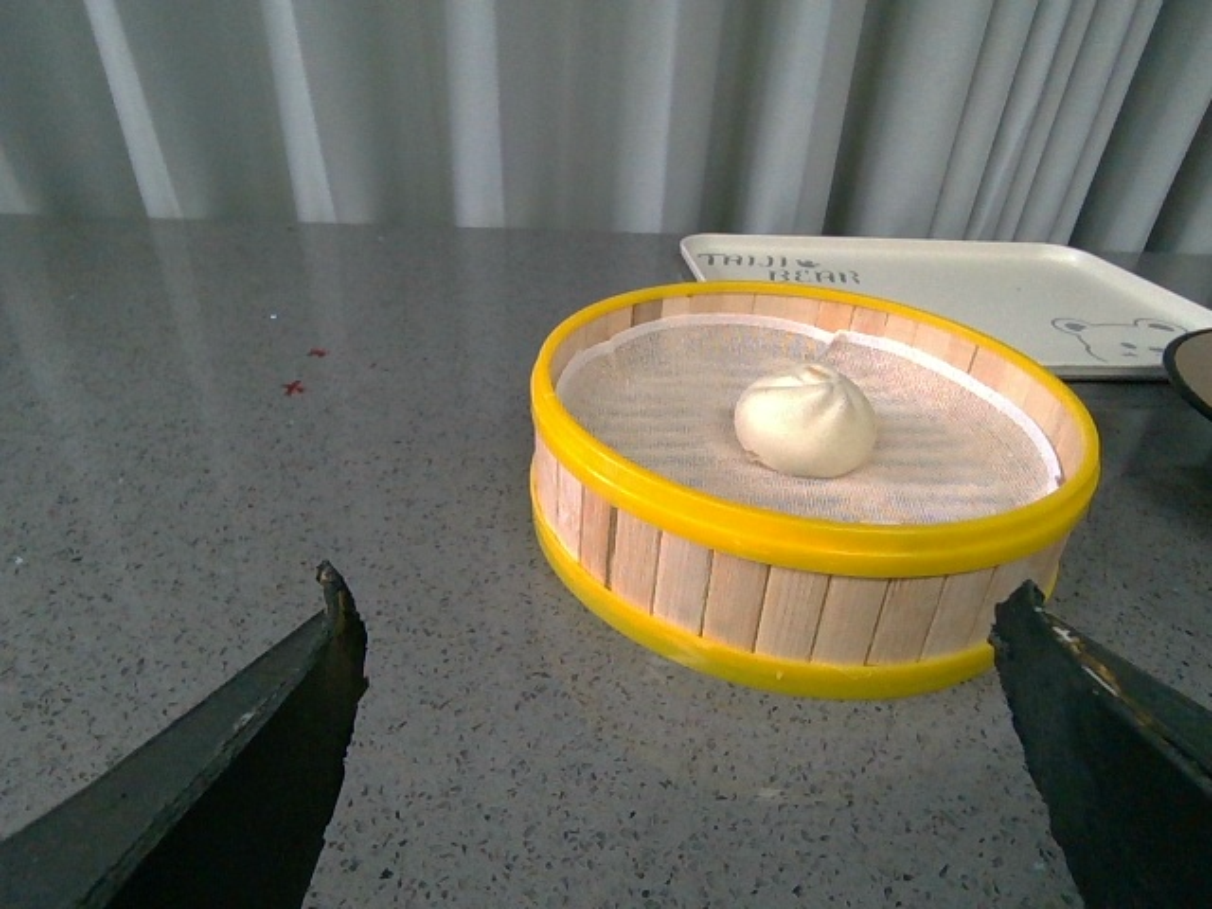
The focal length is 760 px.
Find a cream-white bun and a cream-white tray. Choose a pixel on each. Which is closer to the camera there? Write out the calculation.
Cream-white bun: pixel (805, 421), depth ≈ 29.3 cm
Cream-white tray: pixel (1080, 313), depth ≈ 59.3 cm
Depths: 29.3 < 59.3
Answer: cream-white bun
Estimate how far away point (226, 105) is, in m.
0.66
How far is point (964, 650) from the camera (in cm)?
24.4
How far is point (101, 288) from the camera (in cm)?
53.8
